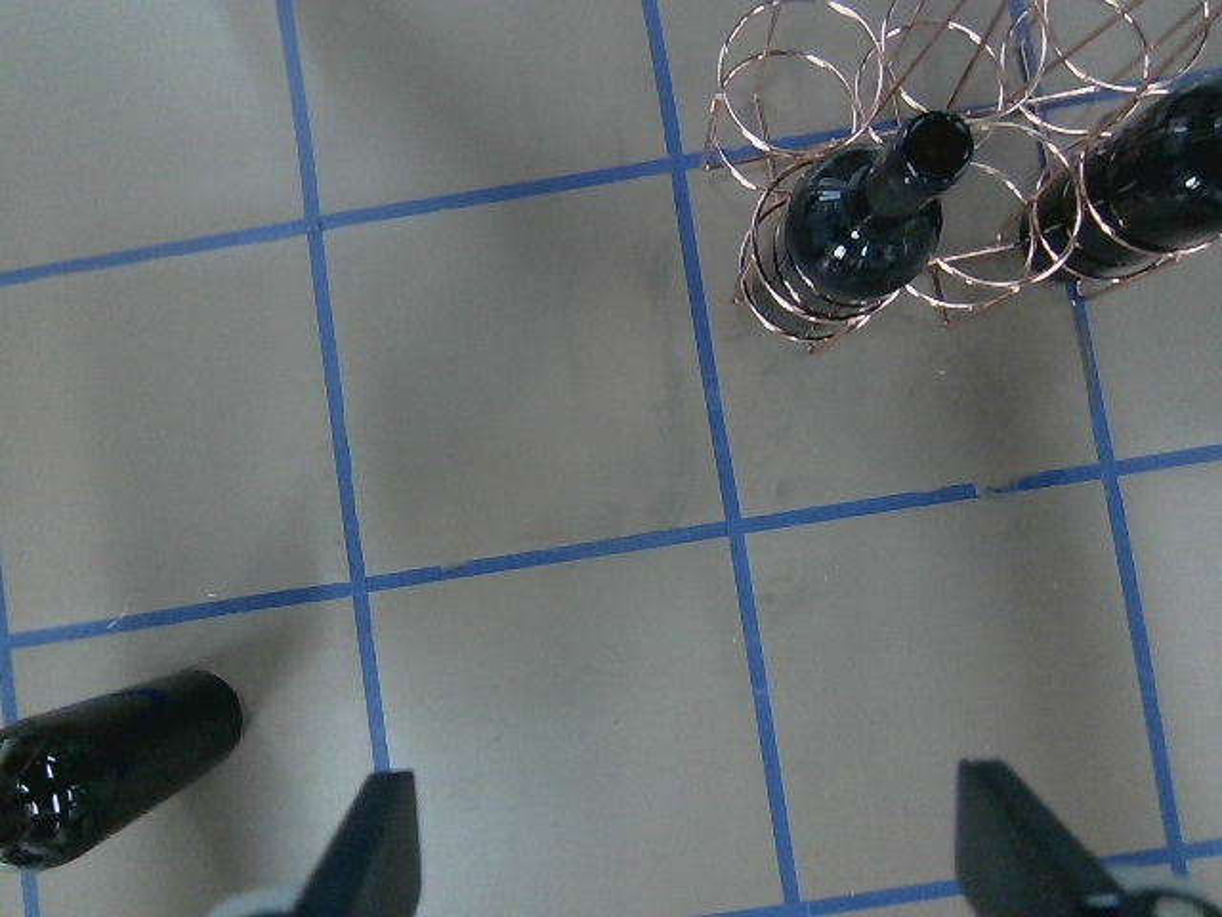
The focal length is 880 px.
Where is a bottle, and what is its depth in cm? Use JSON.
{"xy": [86, 765], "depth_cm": 41.6}
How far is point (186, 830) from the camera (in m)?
0.56
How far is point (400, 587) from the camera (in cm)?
56.6
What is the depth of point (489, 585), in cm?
56.4
